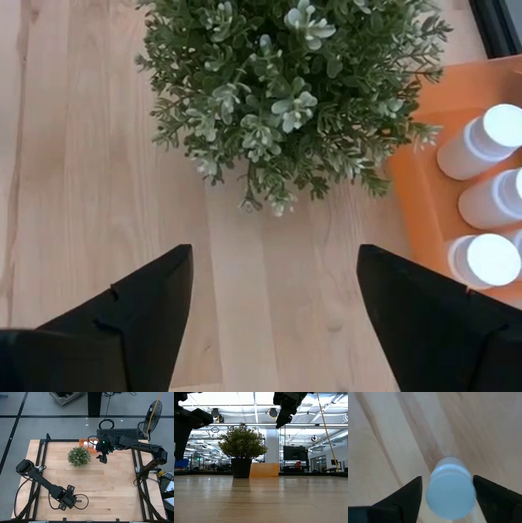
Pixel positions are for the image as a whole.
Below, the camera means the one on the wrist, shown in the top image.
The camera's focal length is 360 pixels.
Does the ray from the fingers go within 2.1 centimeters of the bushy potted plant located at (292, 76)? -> No.
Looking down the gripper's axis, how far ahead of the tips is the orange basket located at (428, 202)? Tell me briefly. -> Estimated 15.2 centimeters.
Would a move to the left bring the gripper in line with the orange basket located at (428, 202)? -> No.
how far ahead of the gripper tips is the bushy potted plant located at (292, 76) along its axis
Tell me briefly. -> Still 8.2 centimeters.
